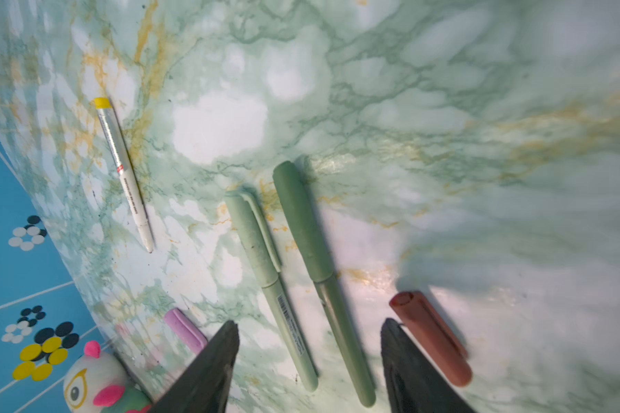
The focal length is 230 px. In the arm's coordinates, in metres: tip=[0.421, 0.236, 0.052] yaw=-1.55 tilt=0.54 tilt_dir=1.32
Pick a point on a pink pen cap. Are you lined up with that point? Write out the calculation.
Pink pen cap: at (191, 336)
Where the gripper would land: (333, 289)
Error right in the picture ≈ -0.152 m
Error up in the picture ≈ -0.117 m
Picture right, in the arm's axes = (cos(yaw), sin(yaw)) = (cos(-1.55), sin(-1.55)) = (0.021, -1.000)
Picture up, in the arm's axes = (-sin(yaw), cos(yaw)) = (1.000, 0.021)
Move = error right × picture right + error up × picture up = -0.152 × (0.021, -1.000) + (-0.117) × (1.000, 0.021) = (-0.120, 0.150) m
Target = tip + move = (0.421, 0.236) + (-0.120, 0.150) = (0.301, 0.386) m
Length of the move = √((-0.120)² + 0.150²) = 0.192 m
Lined up (within 0.02 m)? 0.192 ≥ 0.02, so no
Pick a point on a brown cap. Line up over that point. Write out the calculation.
Brown cap: at (423, 321)
Where the gripper would land: (333, 289)
Error right in the picture ≈ 0.042 m
Error up in the picture ≈ 0.000 m
Picture right, in the arm's axes = (cos(yaw), sin(yaw)) = (cos(-1.55), sin(-1.55)) = (0.021, -1.000)
Picture up, in the arm's axes = (-sin(yaw), cos(yaw)) = (1.000, 0.021)
Move = error right × picture right + error up × picture up = 0.042 × (0.021, -1.000) + 0.000 × (1.000, 0.021) = (0.001, -0.042) m
Target = tip + move = (0.421, 0.236) + (0.001, -0.042) = (0.422, 0.194) m
Length of the move = √(0.001² + (-0.042)²) = 0.042 m
Lined up before the move (within 0.02 m)? 0.042 ≥ 0.02, so no
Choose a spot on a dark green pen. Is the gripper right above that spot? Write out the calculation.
Dark green pen: at (301, 222)
Where the gripper would land: (333, 289)
Error right in the picture ≈ -0.015 m
Error up in the picture ≈ 0.033 m
Picture right, in the arm's axes = (cos(yaw), sin(yaw)) = (cos(-1.55), sin(-1.55)) = (0.021, -1.000)
Picture up, in the arm's axes = (-sin(yaw), cos(yaw)) = (1.000, 0.021)
Move = error right × picture right + error up × picture up = -0.015 × (0.021, -1.000) + 0.033 × (1.000, 0.021) = (0.033, 0.016) m
Target = tip + move = (0.421, 0.236) + (0.033, 0.016) = (0.454, 0.252) m
Length of the move = √(0.033² + 0.016²) = 0.037 m
Lined up (within 0.02 m)? 0.037 ≥ 0.02, so no
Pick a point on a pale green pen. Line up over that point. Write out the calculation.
Pale green pen: at (249, 222)
Where the gripper would land: (333, 289)
Error right in the picture ≈ -0.053 m
Error up in the picture ≈ 0.024 m
Picture right, in the arm's axes = (cos(yaw), sin(yaw)) = (cos(-1.55), sin(-1.55)) = (0.021, -1.000)
Picture up, in the arm's axes = (-sin(yaw), cos(yaw)) = (1.000, 0.021)
Move = error right × picture right + error up × picture up = -0.053 × (0.021, -1.000) + 0.024 × (1.000, 0.021) = (0.023, 0.054) m
Target = tip + move = (0.421, 0.236) + (0.023, 0.054) = (0.444, 0.290) m
Length of the move = √(0.023² + 0.054²) = 0.059 m
Lined up before the move (within 0.02 m)? 0.059 ≥ 0.02, so no
